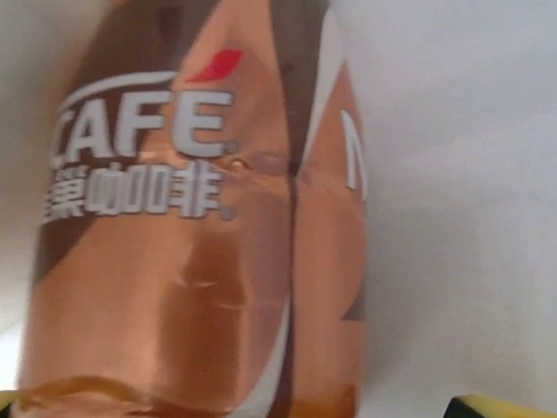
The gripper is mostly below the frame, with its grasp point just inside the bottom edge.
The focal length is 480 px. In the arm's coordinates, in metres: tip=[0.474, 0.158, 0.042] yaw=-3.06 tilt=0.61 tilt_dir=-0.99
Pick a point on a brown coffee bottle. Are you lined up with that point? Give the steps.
Brown coffee bottle: at (201, 321)
Where the gripper would land, going straight down: (240, 417)
Error right in the picture ≈ 0.006 m (measured in the arm's xy plane; from this camera angle, the point appears left of the landing spot)
Error up in the picture ≈ 0.022 m
Picture right, in the arm's axes = (cos(yaw), sin(yaw)) = (cos(-3.06), sin(-3.06)) = (-0.997, -0.082)
Picture up, in the arm's axes = (-sin(yaw), cos(yaw)) = (0.082, -0.997)
Move = error right × picture right + error up × picture up = 0.006 × (-0.997, -0.082) + 0.022 × (0.082, -0.997) = (-0.004, -0.022) m
Target = tip + move = (0.474, 0.158) + (-0.004, -0.022) = (0.470, 0.136) m
Distance to move = √((-0.004)² + (-0.022)²) = 0.022 m
Lined up (within 0.02 m)? 0.022 ≥ 0.02, so no
